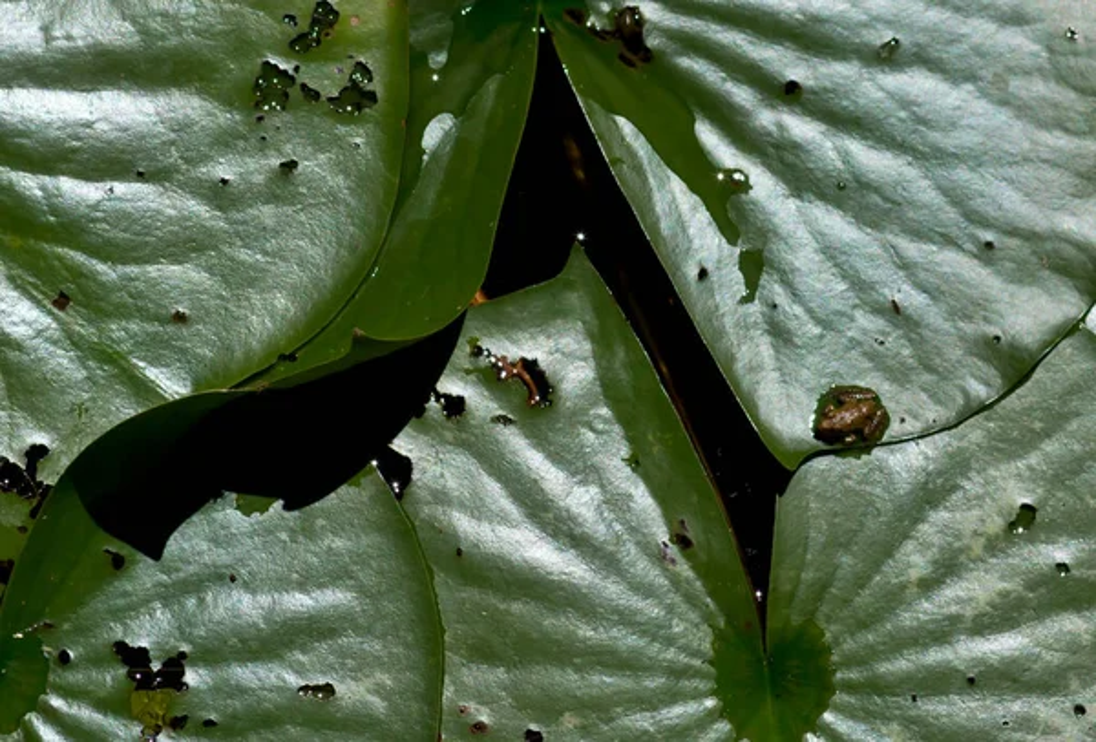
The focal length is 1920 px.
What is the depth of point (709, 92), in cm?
45.0
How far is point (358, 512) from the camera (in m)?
0.451
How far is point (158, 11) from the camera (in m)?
0.440
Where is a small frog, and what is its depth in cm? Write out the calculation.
Position in the image: (850, 415)
Edges: (815, 419), (888, 413)
Span in pixels = √((888 - 815)² + (419 - 413)²) = 73 px
Physical span ≈ 1.7 cm
Distance from the camera = focal length × physical span / span in pixels = 1920 × 1.7 / 73 = 44.7 cm
